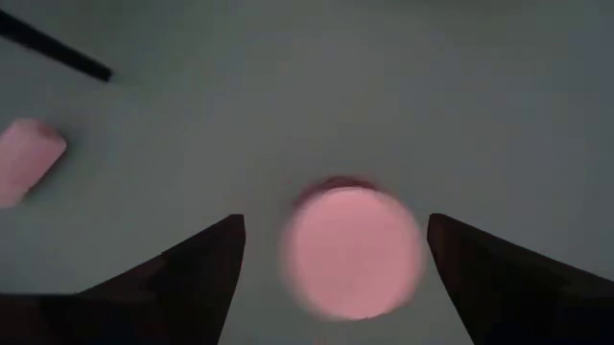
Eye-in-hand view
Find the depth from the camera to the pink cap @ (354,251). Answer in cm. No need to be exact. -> Its depth is about 13 centimeters.
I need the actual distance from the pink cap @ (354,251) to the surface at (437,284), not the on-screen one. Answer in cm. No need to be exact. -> roughly 14 centimeters
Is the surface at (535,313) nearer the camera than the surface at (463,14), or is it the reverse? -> It looks like the surface at (535,313) is nearer.
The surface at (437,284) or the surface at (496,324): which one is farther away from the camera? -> The surface at (437,284) sits farther back.
